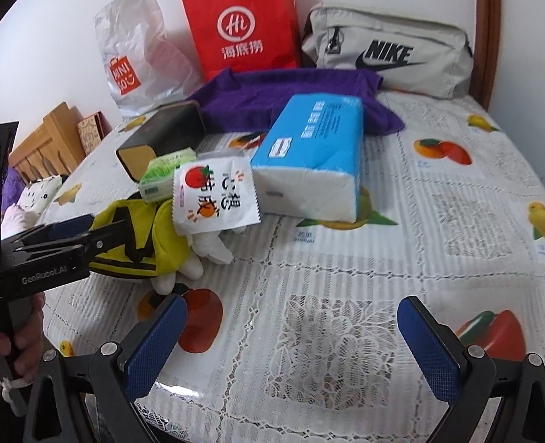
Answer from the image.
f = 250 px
Say the depth of the spot at pixel 472,190.
[1] 72.2 centimeters [2] 20.4 centimeters [3] 38.4 centimeters [4] 135.7 centimeters
[2]
Say the depth of the spot at pixel 347,354.
[1] 13.7 centimeters [2] 6.5 centimeters [3] 9.4 centimeters [4] 4.5 centimeters
[1]
Say the depth of the spot at pixel 350,32.
[1] 62.8 centimeters [2] 36.0 centimeters
[2]
Say the depth of the spot at pixel 425,326.
[1] 7.4 centimeters [2] 15.3 centimeters [3] 1.7 centimeters [4] 3.5 centimeters
[1]
Say the depth of the spot at pixel 428,252.
[1] 9.4 centimeters [2] 17.1 centimeters [3] 5.1 centimeters
[2]
Say the depth of the spot at pixel 253,419.
[1] 5.7 centimeters [2] 24.8 centimeters [3] 11.9 centimeters
[3]
What's the depth to the spot at pixel 361,60?
[1] 70.3 centimeters [2] 38.0 centimeters
[2]
